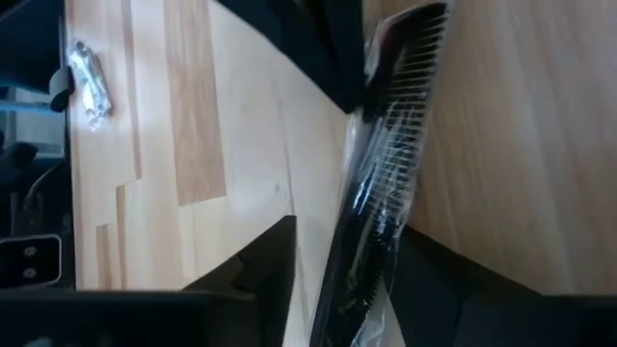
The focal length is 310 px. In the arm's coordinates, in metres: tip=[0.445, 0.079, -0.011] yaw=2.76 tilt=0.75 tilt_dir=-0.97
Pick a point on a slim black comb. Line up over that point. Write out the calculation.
Slim black comb: pixel (380, 194)
Spot straight below the gripper: (340, 228)
Error right in the image ≈ 0.019 m
Error up in the image ≈ 0.012 m
Image right, in the arm's axes = (cos(yaw), sin(yaw)) = (cos(2.76), sin(2.76)) = (-0.928, 0.372)
Image up, in the arm's axes = (-sin(yaw), cos(yaw)) = (-0.372, -0.928)
Move = error right × image right + error up × image up = 0.019 × (-0.928, 0.372) + 0.012 × (-0.372, -0.928) = (-0.022, -0.004) m
Goal = tip + move = (0.445, 0.079) + (-0.022, -0.004) = (0.423, 0.075) m
Distance to move = √((-0.022)² + (-0.004)²) = 0.022 m
Lined up to begin with (within 0.02 m)? 0.022 ≥ 0.02, so no
